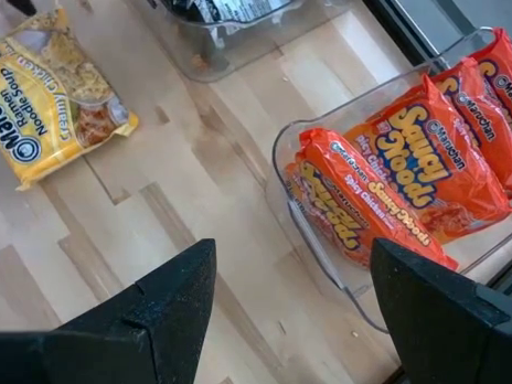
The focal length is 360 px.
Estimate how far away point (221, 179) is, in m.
0.350
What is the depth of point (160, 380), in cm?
6.5
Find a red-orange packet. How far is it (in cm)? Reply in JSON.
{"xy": [360, 213], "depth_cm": 25.5}
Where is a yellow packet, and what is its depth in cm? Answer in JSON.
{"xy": [43, 95], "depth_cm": 30.5}
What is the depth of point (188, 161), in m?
0.348
